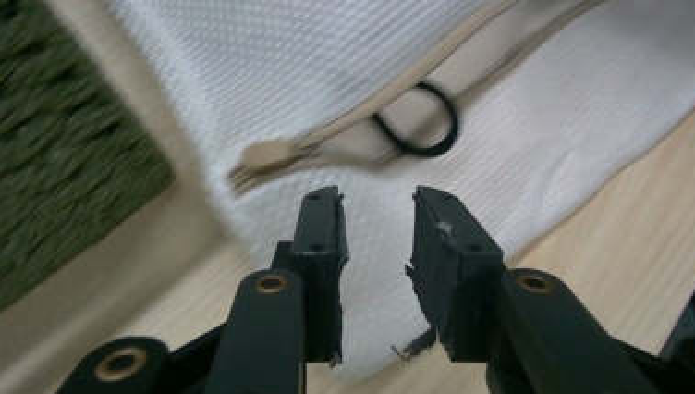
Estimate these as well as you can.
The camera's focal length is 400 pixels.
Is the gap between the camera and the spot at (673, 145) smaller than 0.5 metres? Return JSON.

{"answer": true}

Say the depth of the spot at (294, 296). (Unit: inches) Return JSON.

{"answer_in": 2.6}

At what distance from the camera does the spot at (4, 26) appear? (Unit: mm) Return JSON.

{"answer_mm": 92}

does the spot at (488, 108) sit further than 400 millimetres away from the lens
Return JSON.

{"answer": false}

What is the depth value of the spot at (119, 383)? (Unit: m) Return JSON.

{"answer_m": 0.052}

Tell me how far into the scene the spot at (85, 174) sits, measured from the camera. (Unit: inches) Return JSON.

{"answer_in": 5.4}

